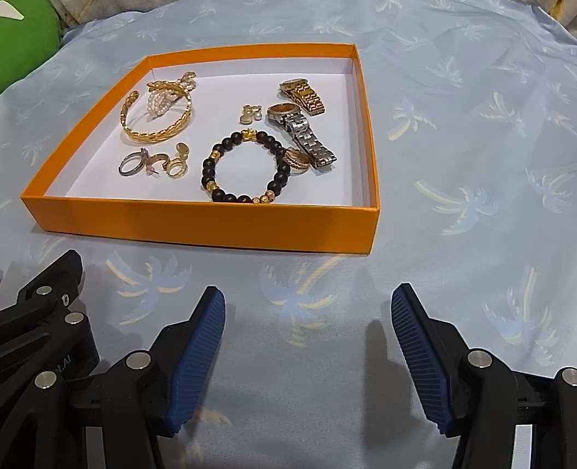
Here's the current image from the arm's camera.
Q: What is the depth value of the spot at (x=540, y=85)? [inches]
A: Roughly 10.4in
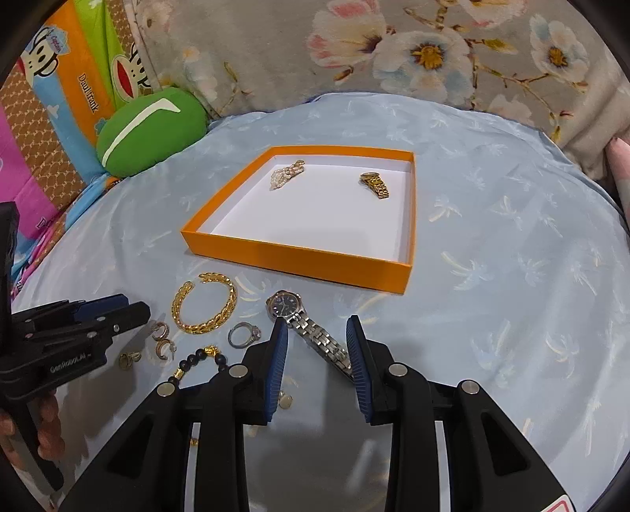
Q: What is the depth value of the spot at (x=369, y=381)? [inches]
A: Roughly 3.0in
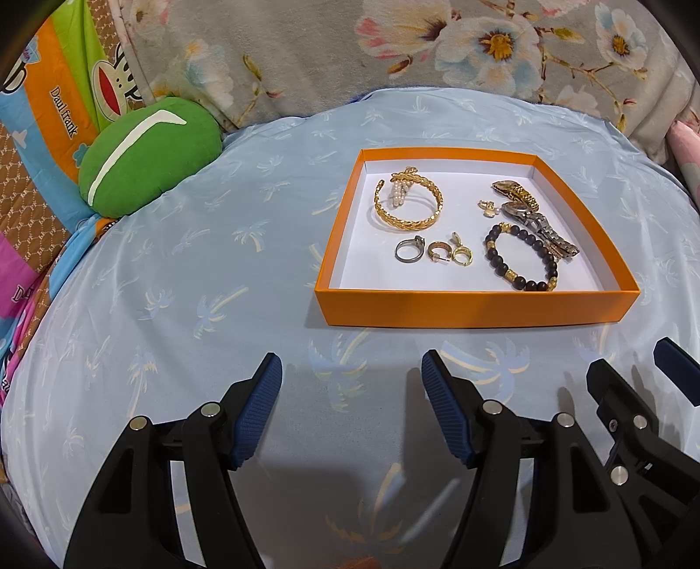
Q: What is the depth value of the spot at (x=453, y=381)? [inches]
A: Roughly 3.5in
